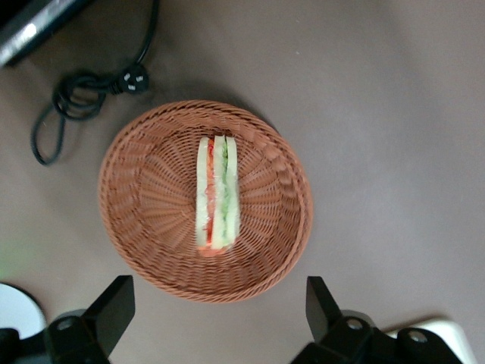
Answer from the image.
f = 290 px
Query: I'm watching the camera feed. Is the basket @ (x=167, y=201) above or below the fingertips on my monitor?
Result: above
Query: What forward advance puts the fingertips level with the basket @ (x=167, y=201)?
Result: 27.9 centimetres
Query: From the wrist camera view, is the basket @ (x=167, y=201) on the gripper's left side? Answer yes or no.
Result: yes
